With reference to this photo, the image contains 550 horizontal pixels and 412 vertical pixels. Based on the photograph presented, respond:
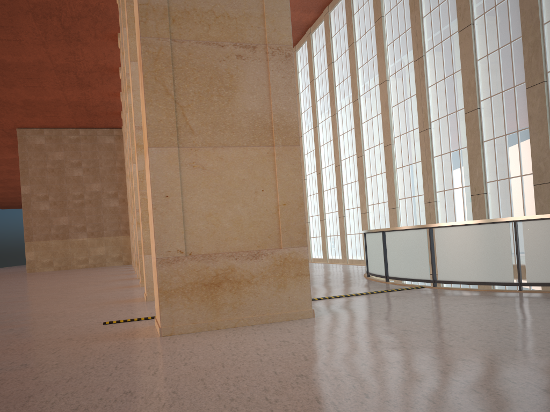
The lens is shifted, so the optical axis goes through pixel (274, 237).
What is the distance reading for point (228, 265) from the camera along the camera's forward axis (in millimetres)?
9205

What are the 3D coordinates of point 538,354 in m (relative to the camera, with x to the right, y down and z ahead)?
(3.21, 1.43, 5.78)

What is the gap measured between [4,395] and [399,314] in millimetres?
6768

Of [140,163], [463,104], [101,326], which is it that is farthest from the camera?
[463,104]

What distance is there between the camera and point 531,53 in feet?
55.2

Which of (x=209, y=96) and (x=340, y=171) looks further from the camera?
(x=340, y=171)

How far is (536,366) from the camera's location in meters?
5.31

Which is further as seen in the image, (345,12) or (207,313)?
(345,12)

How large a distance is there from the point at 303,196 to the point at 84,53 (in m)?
34.2

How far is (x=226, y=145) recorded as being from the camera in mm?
9298

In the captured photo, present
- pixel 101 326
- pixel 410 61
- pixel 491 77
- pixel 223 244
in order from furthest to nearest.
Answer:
1. pixel 410 61
2. pixel 491 77
3. pixel 101 326
4. pixel 223 244

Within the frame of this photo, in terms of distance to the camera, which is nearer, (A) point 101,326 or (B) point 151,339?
(B) point 151,339

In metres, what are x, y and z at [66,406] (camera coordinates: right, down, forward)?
(-2.24, 1.82, 5.11)

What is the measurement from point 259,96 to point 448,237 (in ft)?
21.4

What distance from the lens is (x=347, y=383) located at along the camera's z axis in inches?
204

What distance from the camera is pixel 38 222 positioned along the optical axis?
57.2 metres

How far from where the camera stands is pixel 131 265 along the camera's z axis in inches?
2259

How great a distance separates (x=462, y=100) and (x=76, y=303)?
17.5 metres

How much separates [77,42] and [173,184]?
3193 cm

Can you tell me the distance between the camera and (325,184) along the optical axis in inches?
1376

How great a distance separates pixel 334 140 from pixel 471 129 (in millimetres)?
13505

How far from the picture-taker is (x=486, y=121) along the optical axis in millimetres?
19302

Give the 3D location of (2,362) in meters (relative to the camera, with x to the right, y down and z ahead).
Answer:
(-4.34, 2.00, 7.57)
